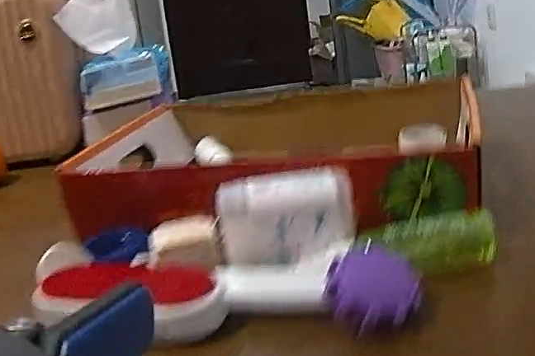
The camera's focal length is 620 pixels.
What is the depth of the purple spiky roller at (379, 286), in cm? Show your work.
True span ≈ 5.1 cm
Edge pixels: (326, 294), (421, 281)
Apparent span = √((421 − 326)² + (294 − 281)²) = 96 px
Distance = focal length × true span / apparent span = 620 × 5.1 / 96 = 32.9 cm
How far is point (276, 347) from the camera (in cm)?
32.0
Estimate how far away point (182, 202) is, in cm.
43.6
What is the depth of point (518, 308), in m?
0.33
